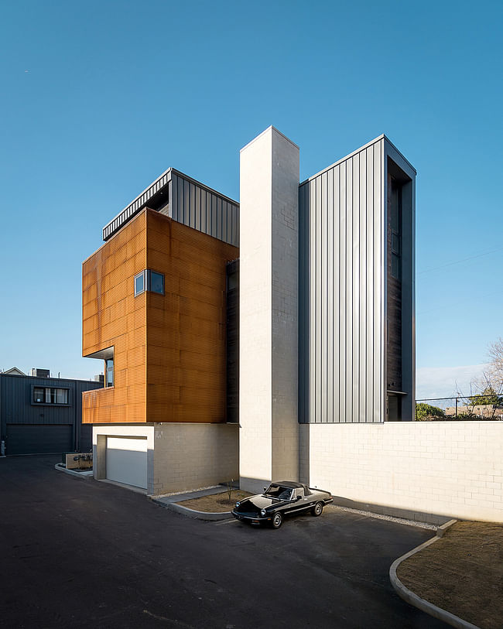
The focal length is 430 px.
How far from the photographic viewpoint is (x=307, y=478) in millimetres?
18797

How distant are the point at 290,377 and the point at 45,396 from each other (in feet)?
113

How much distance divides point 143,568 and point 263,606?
3456mm

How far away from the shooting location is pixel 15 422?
4206cm

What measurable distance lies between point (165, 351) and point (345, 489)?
9.72m

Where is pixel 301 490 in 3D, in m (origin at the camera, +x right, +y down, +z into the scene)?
(1.77, 6.23, 15.27)

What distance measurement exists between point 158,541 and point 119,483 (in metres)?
11.8

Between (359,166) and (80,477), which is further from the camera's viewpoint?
(80,477)

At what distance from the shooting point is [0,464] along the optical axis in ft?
111

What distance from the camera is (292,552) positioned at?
36.9ft

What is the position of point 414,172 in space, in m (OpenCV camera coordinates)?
(7.76, -6.78, 20.52)

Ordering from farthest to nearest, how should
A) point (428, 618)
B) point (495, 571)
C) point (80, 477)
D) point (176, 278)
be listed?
point (80, 477) > point (176, 278) > point (495, 571) > point (428, 618)

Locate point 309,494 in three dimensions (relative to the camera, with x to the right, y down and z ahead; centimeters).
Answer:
(212, 654, 1564)

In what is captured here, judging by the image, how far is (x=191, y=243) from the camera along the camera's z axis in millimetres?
22000

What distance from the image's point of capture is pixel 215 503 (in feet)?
57.2

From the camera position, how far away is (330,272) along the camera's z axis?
19453 millimetres

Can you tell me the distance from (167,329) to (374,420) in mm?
9985

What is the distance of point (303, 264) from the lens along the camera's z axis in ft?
67.7

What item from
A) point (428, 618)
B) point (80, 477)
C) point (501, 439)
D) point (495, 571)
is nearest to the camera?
point (428, 618)

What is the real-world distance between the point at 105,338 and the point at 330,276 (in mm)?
12462

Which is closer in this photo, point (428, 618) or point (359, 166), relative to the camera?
point (428, 618)

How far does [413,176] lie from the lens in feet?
66.9

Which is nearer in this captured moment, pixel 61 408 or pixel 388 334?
pixel 388 334
